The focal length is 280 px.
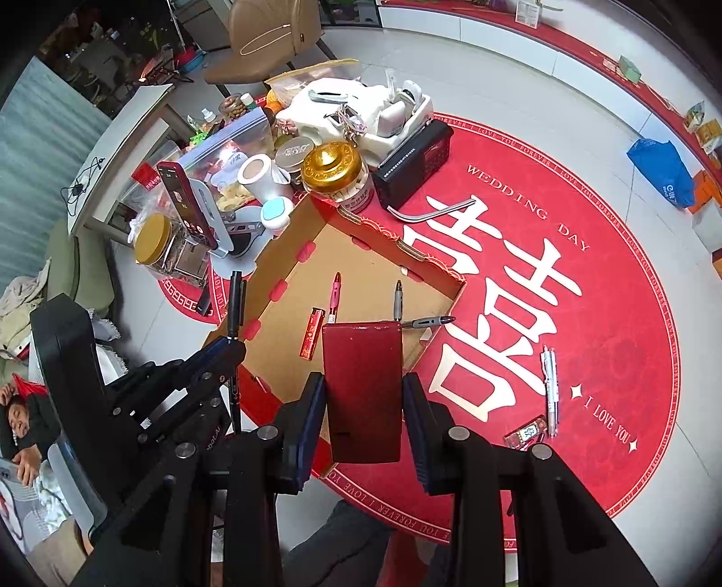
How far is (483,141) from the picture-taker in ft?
1.372

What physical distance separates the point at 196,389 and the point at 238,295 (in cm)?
7.9

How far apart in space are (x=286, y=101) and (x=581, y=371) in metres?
0.793

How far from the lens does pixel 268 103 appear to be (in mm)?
574

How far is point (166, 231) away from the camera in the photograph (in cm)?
41.6

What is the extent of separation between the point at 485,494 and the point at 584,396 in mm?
410

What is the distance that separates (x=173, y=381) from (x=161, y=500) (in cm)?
13.9

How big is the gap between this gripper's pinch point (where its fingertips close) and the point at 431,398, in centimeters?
26.4

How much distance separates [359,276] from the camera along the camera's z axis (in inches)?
16.19

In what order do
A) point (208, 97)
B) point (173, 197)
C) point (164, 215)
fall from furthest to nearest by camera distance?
point (208, 97) → point (164, 215) → point (173, 197)

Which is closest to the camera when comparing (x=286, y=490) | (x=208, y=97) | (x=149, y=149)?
(x=286, y=490)

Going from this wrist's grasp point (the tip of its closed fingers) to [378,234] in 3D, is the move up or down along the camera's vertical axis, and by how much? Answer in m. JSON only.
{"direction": "up", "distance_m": 0.132}

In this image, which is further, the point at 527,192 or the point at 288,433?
the point at 527,192

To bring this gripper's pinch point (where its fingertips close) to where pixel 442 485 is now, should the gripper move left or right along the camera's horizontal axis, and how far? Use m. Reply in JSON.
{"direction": "right", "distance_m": 0.020}

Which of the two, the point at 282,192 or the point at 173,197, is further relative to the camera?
the point at 282,192

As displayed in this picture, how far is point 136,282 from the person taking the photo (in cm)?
115.7

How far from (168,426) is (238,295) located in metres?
0.110

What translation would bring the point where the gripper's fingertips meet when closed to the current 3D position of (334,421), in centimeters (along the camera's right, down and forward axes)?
(-1.4, 1.4, -1.3)

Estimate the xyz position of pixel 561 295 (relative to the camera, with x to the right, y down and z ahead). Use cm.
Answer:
(29.9, -2.0, 34.5)

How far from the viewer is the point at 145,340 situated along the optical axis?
3.449 ft

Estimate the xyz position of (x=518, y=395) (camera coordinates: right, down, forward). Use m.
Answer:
(0.216, 0.122, 0.335)

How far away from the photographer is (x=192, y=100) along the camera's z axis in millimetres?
1503

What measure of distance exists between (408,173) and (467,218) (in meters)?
0.117

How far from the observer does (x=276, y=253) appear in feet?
1.260

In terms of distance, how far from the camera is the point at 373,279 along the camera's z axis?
0.406 meters

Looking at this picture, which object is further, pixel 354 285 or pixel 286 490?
pixel 354 285

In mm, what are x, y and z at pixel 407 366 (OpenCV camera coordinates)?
(60, 79, 372)
